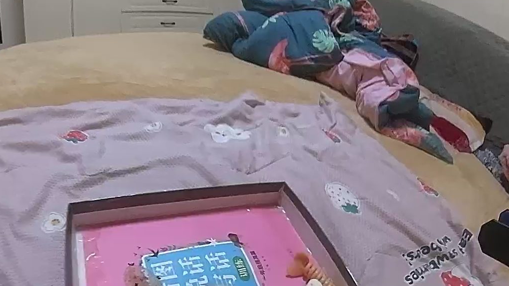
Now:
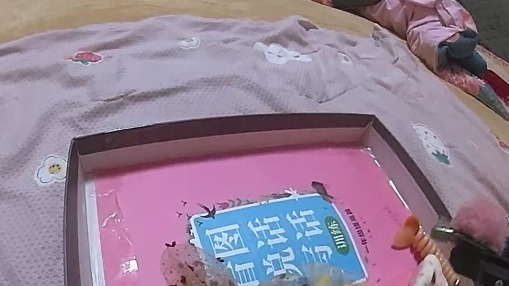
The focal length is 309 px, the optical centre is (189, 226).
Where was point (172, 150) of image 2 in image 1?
[133, 213]
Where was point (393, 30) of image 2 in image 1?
[345, 92]
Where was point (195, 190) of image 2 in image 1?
[147, 239]
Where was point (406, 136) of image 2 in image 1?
[318, 194]
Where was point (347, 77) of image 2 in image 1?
[279, 148]
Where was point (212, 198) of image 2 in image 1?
[157, 244]
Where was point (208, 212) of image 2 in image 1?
[154, 253]
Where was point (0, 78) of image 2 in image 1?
[9, 146]
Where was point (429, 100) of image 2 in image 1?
[355, 160]
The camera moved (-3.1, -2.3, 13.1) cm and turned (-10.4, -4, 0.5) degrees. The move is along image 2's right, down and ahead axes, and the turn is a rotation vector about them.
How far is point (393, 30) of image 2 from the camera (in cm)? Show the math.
Match in image 1: (345, 92)
Lens distortion: too large to triangulate
Depth ≈ 69.3 cm
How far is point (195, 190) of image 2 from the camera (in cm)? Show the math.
Match in image 1: (147, 239)
Lens distortion: small
Corrected for the turn = (147, 239) rotated by (10.4, 4, -0.5) degrees = (168, 183)
Disparity in x = 168 − 195 = -27 px
Pixels from centre = 168 − 189 = -21 px
Depth = (focal length × move right − pixels from centre × move ahead) / disparity = (309 × (-3.1) − (-21) × 13.1) / (-27) = (-957.9 − (-275.1)) / (-27) = -682.8 / (-27) = 25.3 cm
